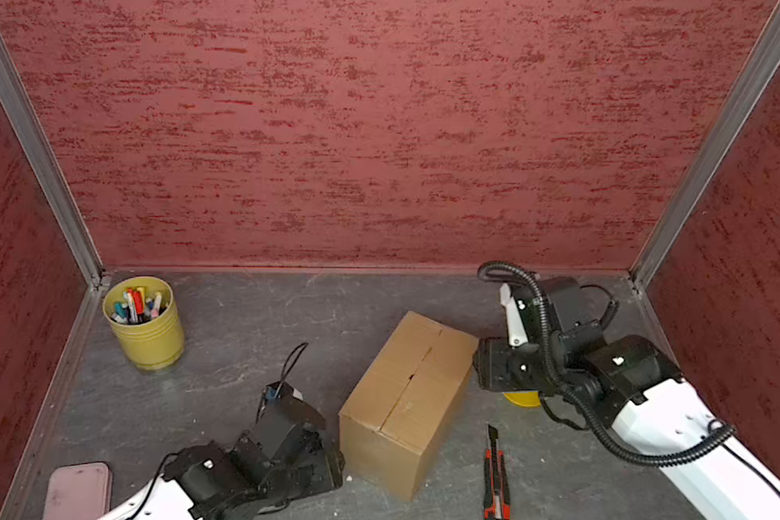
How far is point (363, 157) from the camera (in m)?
1.042
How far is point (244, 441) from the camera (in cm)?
60.0
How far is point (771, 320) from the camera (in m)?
0.899
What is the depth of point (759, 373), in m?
0.935
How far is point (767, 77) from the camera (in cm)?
90.7
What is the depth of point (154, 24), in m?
0.862
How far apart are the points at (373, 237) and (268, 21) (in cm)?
46.9
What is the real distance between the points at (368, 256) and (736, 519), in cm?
88.0
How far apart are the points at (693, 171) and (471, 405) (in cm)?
59.0
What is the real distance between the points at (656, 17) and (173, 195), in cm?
86.2
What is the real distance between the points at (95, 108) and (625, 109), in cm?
90.0
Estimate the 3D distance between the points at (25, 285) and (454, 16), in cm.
84.2
